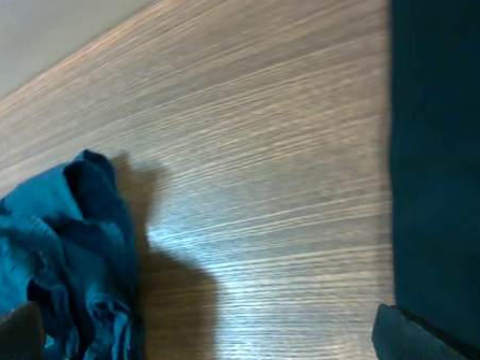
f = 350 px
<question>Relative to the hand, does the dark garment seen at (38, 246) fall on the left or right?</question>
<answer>left</answer>
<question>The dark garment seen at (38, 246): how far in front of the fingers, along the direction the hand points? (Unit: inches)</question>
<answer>about 5.0 inches</answer>
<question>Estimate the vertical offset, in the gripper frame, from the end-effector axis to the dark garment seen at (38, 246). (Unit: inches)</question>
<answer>down 2.4 inches</answer>
